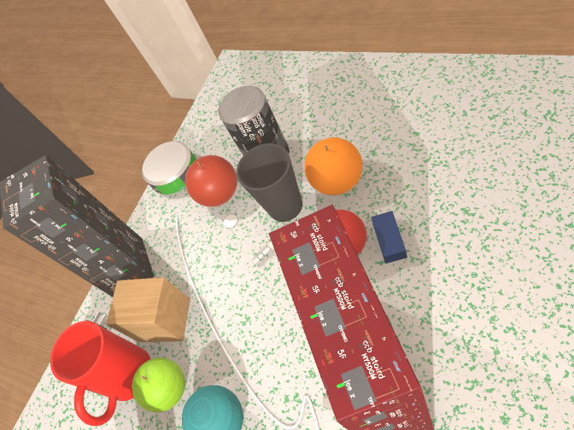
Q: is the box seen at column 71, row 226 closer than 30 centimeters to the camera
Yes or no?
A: no
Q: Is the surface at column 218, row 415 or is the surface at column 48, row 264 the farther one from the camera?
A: the surface at column 48, row 264
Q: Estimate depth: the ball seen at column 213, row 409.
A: about 49.9 centimeters
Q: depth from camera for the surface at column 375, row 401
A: about 32.1 centimeters
